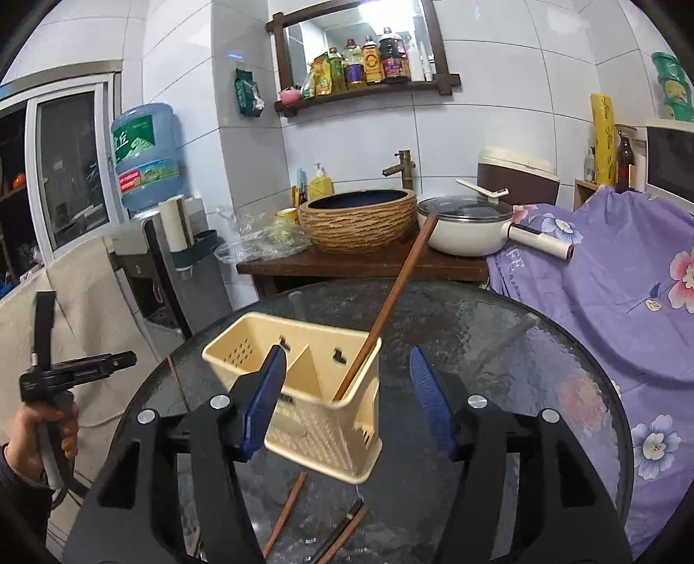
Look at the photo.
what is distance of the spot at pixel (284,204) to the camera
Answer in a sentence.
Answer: From the viewpoint of this photo, the spot at pixel (284,204) is 114.7 cm away.
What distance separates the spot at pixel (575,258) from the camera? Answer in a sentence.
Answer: The distance from the camera to the spot at pixel (575,258) comes out to 45.2 cm.
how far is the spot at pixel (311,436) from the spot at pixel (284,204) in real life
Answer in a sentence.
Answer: distance from the spot at pixel (284,204) to the spot at pixel (311,436) is roughly 109.3 cm
